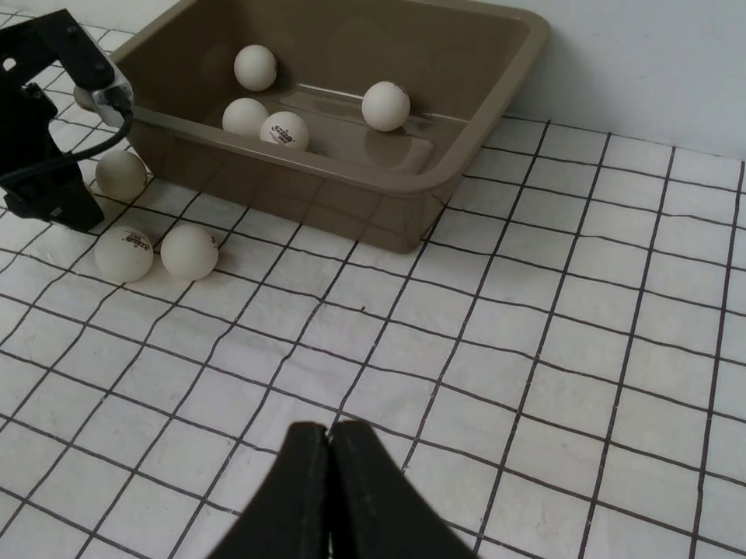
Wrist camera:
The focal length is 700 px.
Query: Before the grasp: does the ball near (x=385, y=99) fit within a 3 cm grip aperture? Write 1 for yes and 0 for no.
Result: 0
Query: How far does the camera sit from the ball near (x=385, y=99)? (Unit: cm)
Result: around 59.1 cm
